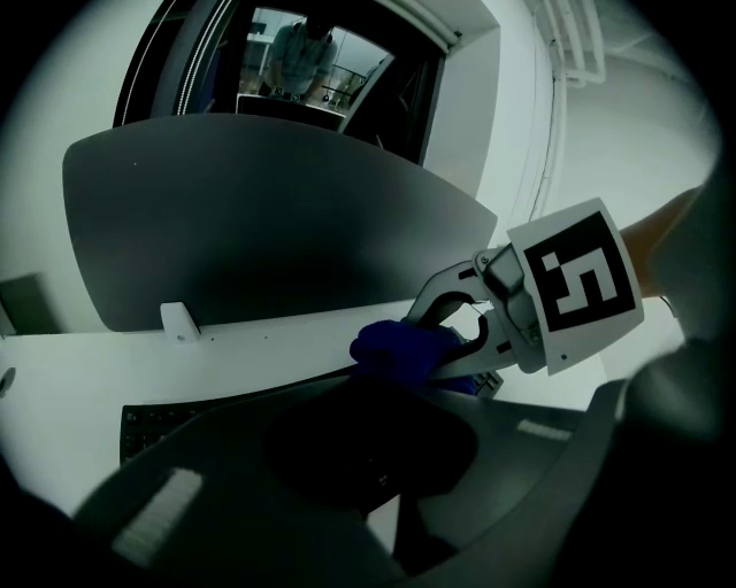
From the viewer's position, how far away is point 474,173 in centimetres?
40.8

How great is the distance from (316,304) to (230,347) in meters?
0.138

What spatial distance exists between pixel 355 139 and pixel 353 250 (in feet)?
0.475

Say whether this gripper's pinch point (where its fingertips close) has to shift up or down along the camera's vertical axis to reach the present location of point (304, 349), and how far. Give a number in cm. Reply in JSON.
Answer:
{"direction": "down", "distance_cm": 2.3}

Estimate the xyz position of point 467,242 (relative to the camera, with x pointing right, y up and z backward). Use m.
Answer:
(0.249, 0.123, -0.381)

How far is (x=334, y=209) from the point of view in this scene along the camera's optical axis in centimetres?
19.9

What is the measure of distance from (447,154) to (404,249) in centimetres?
47.1

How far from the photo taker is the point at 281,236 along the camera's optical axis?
184 millimetres

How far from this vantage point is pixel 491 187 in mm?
449

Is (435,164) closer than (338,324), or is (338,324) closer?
(338,324)

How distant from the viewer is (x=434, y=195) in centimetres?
26.0

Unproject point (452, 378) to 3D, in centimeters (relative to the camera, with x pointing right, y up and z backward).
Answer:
(8.4, -8.3, -14.8)

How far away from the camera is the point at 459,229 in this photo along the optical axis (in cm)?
33.9

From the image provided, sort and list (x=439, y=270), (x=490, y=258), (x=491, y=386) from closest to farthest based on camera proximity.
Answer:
1. (x=490, y=258)
2. (x=491, y=386)
3. (x=439, y=270)

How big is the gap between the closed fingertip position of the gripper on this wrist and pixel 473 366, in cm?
8.8

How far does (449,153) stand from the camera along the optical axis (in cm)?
45.2

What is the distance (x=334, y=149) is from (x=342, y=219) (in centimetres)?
8.4

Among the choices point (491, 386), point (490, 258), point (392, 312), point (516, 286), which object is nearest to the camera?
point (516, 286)

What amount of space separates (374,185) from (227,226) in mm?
181

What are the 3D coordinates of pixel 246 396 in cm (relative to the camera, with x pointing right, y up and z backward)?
(-10.7, -9.4, -12.4)

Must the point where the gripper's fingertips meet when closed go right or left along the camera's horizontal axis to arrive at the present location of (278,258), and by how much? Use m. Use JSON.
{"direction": "left", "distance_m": 0.115}

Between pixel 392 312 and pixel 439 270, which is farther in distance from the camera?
pixel 439 270

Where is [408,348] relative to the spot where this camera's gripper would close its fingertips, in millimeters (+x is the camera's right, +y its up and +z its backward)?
(27, 8, -24)

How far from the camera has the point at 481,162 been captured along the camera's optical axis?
0.379 m

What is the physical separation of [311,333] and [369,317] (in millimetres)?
110

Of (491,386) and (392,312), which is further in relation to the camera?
(392,312)

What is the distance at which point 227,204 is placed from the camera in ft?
0.445
